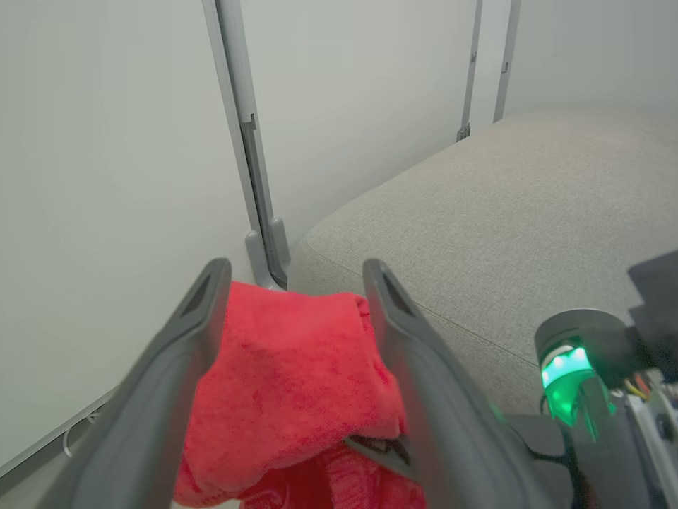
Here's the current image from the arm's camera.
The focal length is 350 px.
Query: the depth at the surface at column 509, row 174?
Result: Depth: 64.9 centimeters.
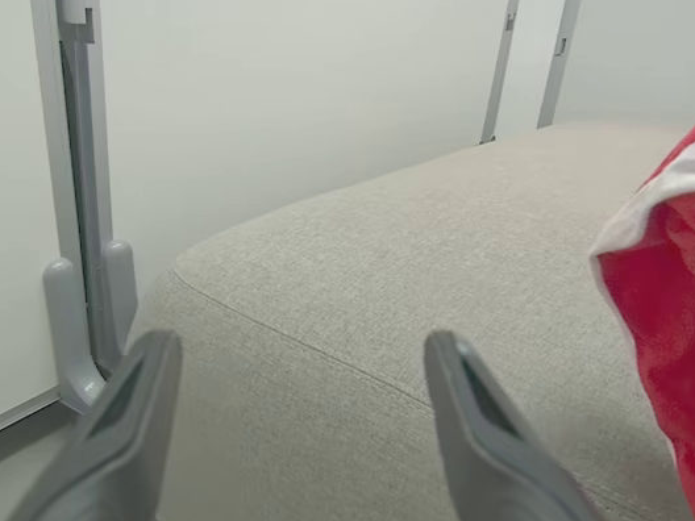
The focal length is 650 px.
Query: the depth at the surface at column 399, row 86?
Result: Depth: 117.3 centimeters.
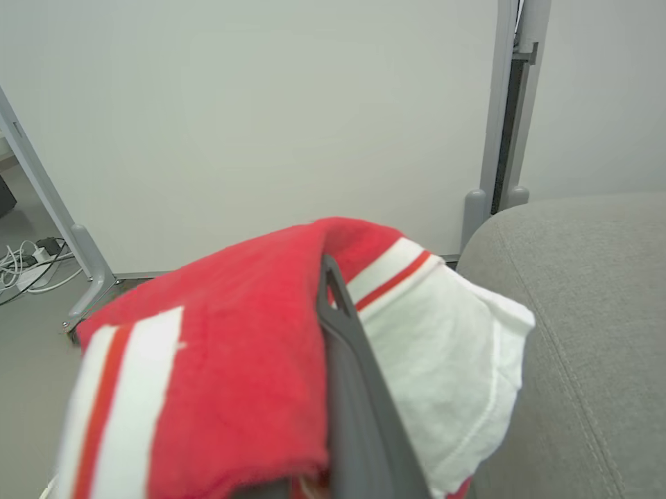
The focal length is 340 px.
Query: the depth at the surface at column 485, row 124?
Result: Depth: 62.5 centimeters.
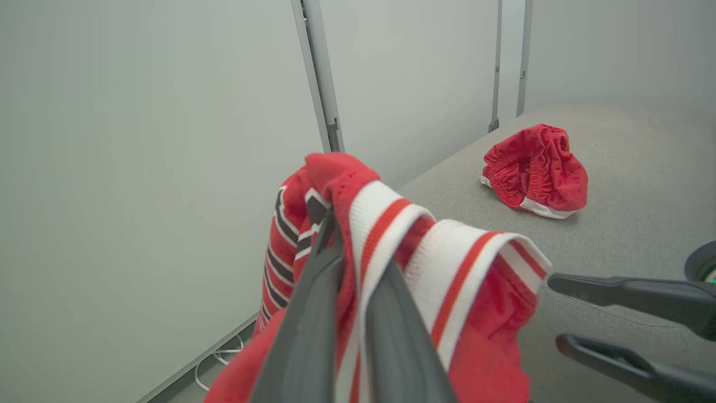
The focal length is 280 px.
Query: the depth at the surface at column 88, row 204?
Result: Depth: 45.0 centimeters.
